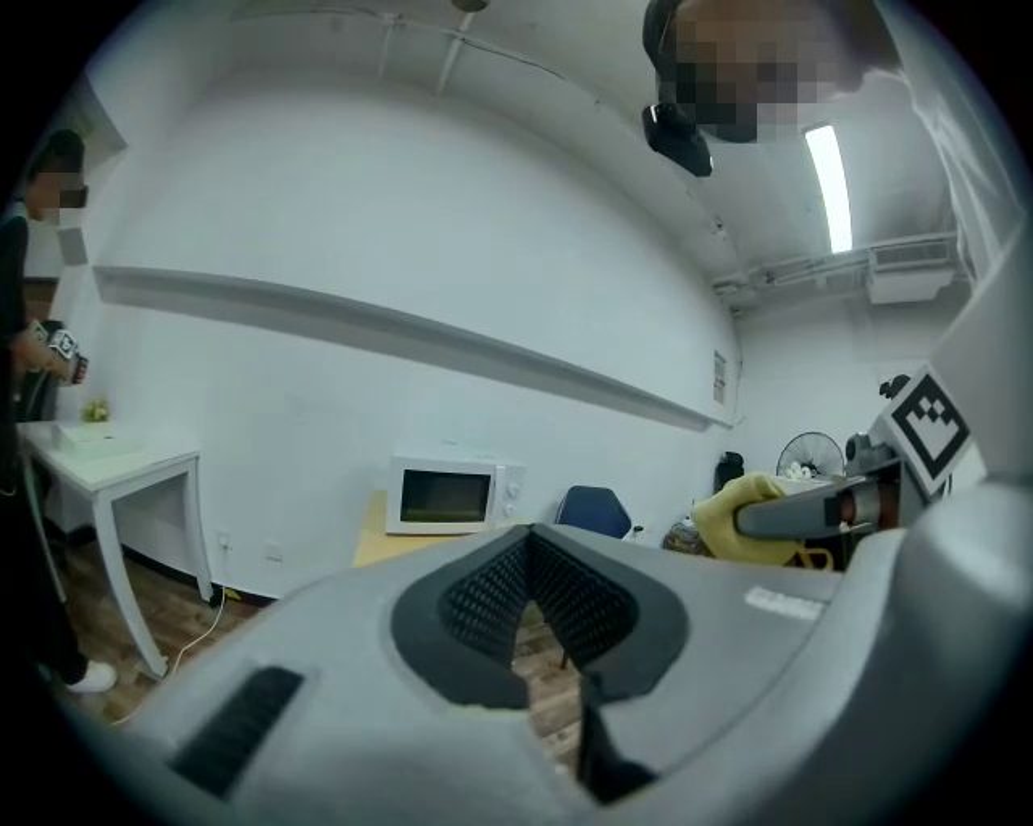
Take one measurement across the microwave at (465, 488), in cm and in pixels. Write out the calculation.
Physical size ≈ 40.7 cm
Edge pixels: (386, 488), (522, 488)
Size in pixels = 522 − 386 = 136 px
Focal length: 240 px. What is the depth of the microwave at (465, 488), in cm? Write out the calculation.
Depth = focal length × physical size / size in pixels = 240 × 40.7 / 136 = 71.8 cm
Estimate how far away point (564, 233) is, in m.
1.247
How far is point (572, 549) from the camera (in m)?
0.084
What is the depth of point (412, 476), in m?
0.638
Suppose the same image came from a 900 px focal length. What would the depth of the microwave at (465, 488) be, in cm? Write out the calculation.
Depth = focal length × physical size / size in pixels = 900 × 40.7 / 136 = 269.3 cm
